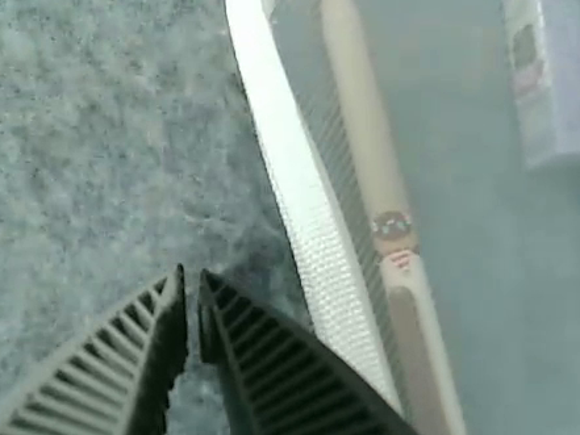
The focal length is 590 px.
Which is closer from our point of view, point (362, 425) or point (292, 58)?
point (362, 425)

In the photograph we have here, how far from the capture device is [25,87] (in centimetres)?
15.4

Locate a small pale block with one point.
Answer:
(547, 46)

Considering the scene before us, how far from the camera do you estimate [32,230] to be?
0.484ft

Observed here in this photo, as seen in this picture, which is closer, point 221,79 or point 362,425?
point 362,425

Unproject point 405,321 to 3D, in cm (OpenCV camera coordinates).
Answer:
(2.8, 2.5, 14.6)

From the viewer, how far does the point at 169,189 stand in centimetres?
15.3

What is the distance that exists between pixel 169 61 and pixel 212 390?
8.7 centimetres

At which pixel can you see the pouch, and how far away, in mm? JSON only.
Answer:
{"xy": [295, 204], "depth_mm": 139}

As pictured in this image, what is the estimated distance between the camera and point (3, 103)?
153 millimetres

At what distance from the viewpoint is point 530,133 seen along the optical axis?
0.158 metres

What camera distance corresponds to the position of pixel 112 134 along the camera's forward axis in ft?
0.504

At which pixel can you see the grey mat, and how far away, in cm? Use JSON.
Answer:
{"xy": [1, 99], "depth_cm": 15.3}

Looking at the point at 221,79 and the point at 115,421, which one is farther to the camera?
the point at 221,79

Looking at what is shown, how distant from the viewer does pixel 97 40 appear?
15.8 centimetres

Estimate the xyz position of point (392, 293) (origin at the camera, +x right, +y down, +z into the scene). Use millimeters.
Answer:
(25, 19, 147)

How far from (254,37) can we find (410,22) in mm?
44

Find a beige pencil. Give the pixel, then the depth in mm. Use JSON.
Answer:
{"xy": [378, 183], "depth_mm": 152}

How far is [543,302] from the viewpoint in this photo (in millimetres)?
151

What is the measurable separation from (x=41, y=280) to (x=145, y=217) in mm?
30

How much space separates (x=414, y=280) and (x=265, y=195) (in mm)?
44
